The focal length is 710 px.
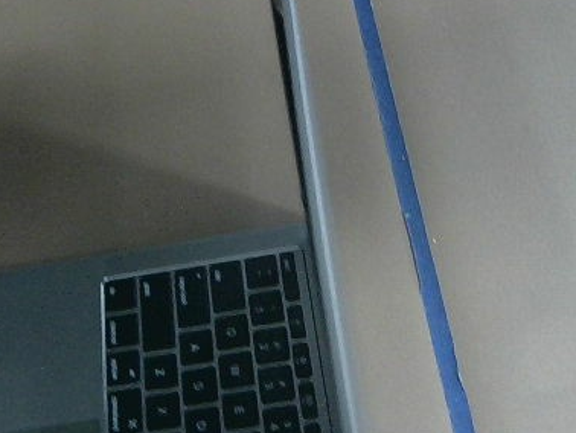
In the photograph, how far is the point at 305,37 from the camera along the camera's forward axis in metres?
0.423

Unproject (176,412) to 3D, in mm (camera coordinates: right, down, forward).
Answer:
(-54, 95, 344)

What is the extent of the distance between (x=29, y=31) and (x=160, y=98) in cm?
10.6

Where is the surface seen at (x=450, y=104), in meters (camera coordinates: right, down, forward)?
(0.090, -0.062, 0.397)

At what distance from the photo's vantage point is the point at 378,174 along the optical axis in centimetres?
38.5

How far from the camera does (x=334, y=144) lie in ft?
1.293

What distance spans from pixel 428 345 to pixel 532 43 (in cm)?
18.5

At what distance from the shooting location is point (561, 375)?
33.7 cm

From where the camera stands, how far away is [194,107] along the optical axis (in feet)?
1.351

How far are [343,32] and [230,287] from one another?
6.63 inches

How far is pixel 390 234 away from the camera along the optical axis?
372 mm

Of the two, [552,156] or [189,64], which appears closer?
[552,156]

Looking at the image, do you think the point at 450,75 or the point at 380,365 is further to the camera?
the point at 450,75

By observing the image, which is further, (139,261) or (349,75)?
(349,75)

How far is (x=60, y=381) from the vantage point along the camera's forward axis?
35.7 centimetres

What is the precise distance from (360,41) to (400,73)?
32 millimetres

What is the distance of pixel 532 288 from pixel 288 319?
12.1 centimetres

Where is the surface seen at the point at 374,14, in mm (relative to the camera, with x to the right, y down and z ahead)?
(51, -121, 424)

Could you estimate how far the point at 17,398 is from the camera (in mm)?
356

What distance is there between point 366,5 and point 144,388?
255 mm

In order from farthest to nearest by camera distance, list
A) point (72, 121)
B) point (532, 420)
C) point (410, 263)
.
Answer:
point (72, 121)
point (410, 263)
point (532, 420)

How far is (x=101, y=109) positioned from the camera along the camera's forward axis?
41.8cm

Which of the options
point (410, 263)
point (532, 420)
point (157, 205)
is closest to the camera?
point (532, 420)
